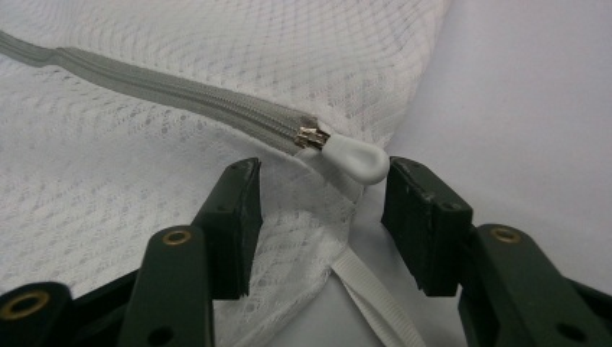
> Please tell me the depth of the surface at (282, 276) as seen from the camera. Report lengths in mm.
90
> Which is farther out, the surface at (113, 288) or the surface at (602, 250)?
surface at (602, 250)
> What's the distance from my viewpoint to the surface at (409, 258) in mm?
82
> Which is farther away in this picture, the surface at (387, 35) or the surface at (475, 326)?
surface at (387, 35)
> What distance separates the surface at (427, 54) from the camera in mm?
138
